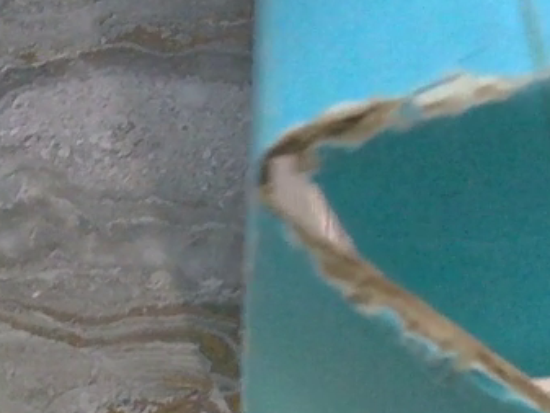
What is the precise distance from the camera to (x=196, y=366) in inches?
7.04

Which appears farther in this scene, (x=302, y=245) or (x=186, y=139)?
(x=186, y=139)

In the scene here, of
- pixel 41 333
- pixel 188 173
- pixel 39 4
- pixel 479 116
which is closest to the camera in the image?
pixel 479 116

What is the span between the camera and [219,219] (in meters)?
0.206

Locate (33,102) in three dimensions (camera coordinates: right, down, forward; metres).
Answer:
(-0.082, -0.035, 0.230)

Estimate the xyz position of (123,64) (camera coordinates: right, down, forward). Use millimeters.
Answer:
(-54, -51, 242)

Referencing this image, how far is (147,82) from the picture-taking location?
9.33 inches

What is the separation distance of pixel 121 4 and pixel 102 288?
123 millimetres

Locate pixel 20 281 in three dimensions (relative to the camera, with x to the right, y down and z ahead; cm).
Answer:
(-7.3, 2.2, 19.3)

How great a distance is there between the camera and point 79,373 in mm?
178

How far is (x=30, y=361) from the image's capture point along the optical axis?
0.179m

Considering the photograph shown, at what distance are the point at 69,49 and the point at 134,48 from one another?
0.023 m

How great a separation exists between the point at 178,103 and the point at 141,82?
0.017 m

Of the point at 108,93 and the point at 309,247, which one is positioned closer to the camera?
the point at 309,247

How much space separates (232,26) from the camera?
0.834 feet

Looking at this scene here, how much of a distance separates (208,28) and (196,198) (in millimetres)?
79

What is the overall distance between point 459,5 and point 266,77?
0.62 inches

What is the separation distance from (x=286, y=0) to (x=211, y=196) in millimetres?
157

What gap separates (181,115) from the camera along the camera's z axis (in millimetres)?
229

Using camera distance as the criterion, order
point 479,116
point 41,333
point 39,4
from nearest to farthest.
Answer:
point 479,116, point 41,333, point 39,4

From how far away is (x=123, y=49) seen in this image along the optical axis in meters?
0.246

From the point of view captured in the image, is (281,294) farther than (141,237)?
No

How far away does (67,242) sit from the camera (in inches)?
7.88
